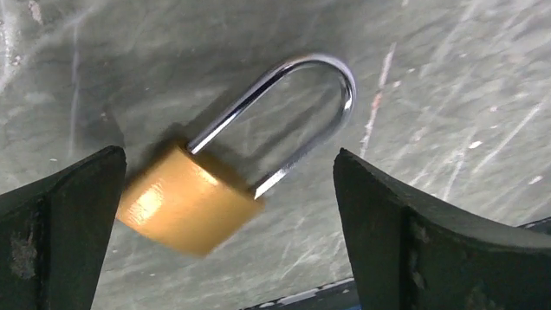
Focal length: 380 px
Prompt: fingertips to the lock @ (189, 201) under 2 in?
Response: yes

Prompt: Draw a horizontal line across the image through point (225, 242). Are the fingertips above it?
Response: yes

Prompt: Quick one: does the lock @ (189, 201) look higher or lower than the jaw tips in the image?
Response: lower

